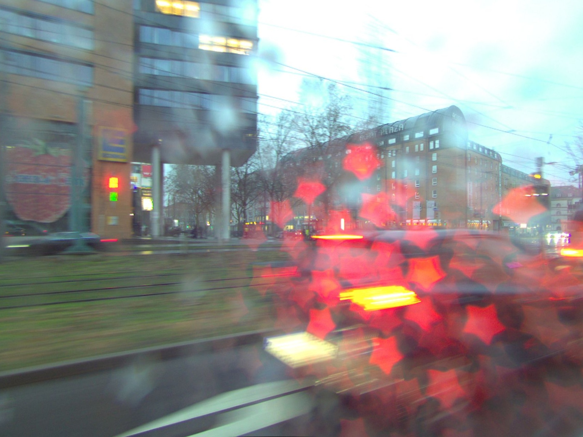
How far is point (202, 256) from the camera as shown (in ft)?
56.1

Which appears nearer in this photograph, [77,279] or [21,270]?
[77,279]

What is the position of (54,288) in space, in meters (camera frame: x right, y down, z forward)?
(-5.96, 1.69, 8.74)

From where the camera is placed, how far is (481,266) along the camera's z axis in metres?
3.38

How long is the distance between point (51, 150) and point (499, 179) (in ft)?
109

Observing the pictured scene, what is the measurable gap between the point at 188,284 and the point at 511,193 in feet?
50.2

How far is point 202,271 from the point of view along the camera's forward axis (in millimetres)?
12239

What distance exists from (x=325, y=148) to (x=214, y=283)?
138 feet

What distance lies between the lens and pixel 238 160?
48.3 meters

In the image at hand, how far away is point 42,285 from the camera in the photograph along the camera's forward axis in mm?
9252

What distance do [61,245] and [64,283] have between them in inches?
255

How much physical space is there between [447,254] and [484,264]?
490 millimetres

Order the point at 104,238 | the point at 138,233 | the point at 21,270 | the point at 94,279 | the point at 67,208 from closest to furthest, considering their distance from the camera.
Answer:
1. the point at 94,279
2. the point at 21,270
3. the point at 104,238
4. the point at 67,208
5. the point at 138,233

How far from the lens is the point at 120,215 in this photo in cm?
3271

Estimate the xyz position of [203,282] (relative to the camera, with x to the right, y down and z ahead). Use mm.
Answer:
(-2548, 1756, 10187)

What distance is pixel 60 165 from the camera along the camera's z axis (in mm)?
30362

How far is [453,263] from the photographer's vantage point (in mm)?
3026

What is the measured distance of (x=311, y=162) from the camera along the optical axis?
42.0 meters

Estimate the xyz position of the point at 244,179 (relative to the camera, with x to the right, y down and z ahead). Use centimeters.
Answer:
(-742, -590, 5644)

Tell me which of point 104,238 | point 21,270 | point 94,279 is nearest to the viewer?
point 94,279

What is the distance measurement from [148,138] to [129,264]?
1017 inches

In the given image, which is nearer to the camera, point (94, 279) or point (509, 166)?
point (94, 279)

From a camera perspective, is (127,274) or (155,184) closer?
(127,274)
